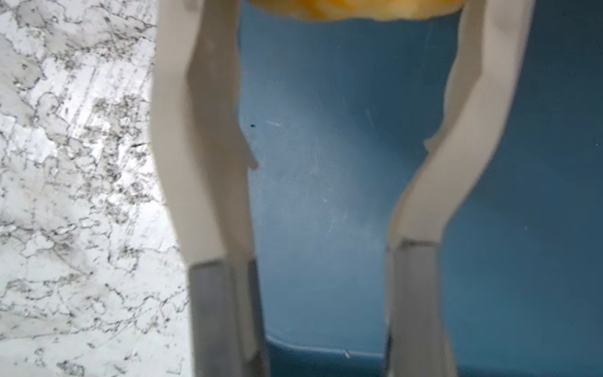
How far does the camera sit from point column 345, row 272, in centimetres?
Depth: 18.4 centimetres.
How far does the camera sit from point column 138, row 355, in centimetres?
Depth: 21.0 centimetres.
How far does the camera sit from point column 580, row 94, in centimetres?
Depth: 15.1 centimetres.
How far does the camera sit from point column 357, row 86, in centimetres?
Depth: 15.8 centimetres.
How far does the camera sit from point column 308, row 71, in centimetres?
Depth: 15.8 centimetres.
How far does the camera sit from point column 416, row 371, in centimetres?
Depth: 6.7 centimetres.
